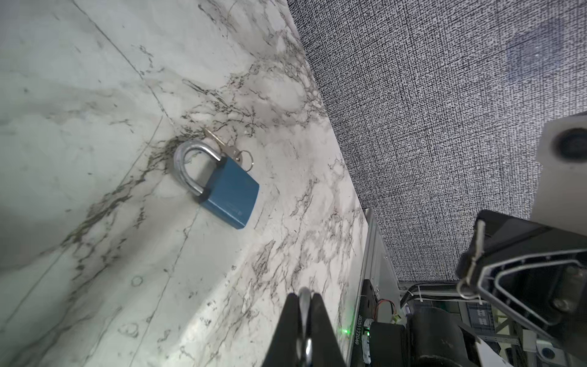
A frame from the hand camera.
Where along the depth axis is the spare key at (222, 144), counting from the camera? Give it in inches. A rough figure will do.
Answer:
7 in.
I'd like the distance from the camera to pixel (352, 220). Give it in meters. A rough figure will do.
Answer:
0.42 m.
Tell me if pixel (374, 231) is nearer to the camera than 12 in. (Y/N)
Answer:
N.
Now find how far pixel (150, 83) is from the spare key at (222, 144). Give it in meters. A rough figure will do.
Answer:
0.06 m.
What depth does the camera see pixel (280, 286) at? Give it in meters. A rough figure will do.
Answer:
0.21 m.
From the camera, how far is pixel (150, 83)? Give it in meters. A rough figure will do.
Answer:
0.14 m.
